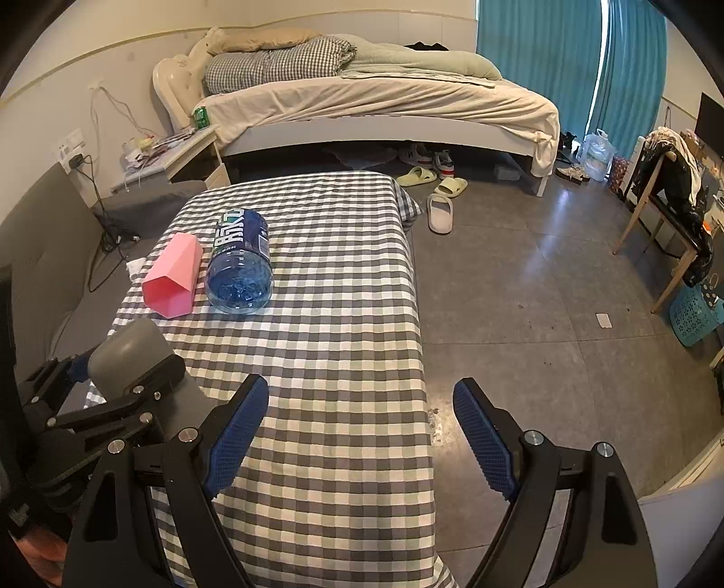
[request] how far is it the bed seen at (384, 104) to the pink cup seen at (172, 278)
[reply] The Euclidean distance from the bed seen at (384, 104) to the pink cup seen at (172, 278) measures 49.9in.
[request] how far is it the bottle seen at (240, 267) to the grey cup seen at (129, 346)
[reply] The Euclidean distance from the bottle seen at (240, 267) to the grey cup seen at (129, 346) measures 5.2in.
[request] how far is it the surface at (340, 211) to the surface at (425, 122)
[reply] The Euclidean distance from the surface at (340, 211) to the surface at (425, 122) measures 43.6in.
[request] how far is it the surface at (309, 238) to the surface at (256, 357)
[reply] The Euclidean distance from the surface at (309, 238) to the surface at (256, 357) measures 6.8in.
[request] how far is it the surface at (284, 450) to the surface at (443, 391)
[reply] The Euclidean distance from the surface at (284, 450) to the surface at (443, 391) measures 24.4in.
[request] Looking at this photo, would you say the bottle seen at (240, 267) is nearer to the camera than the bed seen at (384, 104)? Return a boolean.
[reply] True
